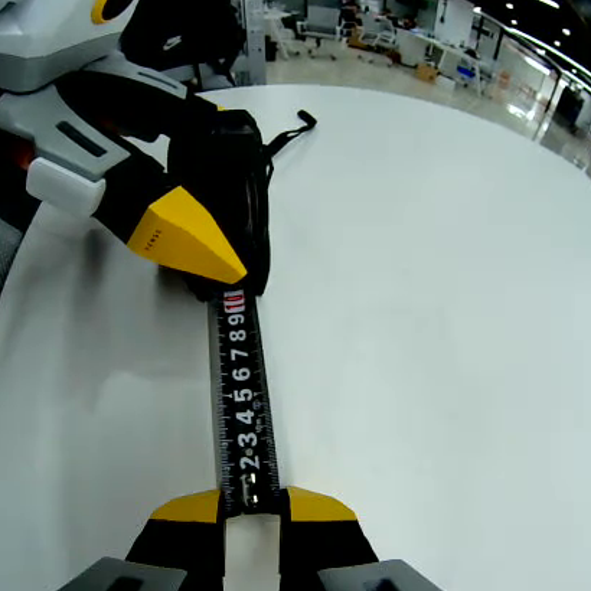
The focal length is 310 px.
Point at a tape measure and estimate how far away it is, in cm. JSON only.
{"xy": [248, 476], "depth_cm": 11.0}
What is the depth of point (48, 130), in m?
0.09
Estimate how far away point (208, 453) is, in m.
0.14
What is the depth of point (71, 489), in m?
0.13
